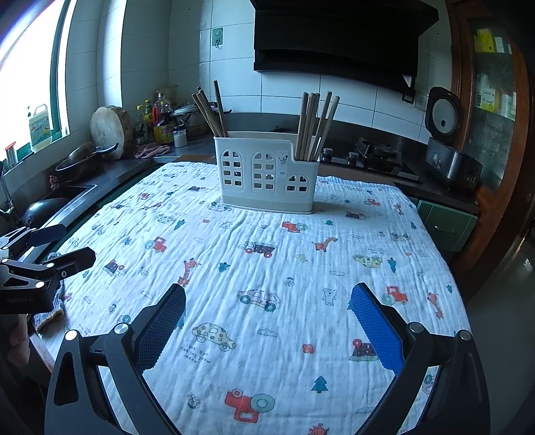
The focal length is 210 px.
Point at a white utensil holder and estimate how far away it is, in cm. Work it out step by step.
Position in the image: (260, 175)
Edge pixels: (218, 169), (317, 174)
Apparent size = sqrt((317 - 218)^2 + (174 - 169)^2) = 99 px
Real size ≈ 18.7 cm
Distance = focal length * real size / apparent size = 210 * 18.7 / 99 = 39.7 cm
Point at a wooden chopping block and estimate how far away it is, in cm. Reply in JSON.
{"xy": [110, 125], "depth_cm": 67.1}
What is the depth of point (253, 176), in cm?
37.1
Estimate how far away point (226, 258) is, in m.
0.30
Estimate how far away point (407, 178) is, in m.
0.70
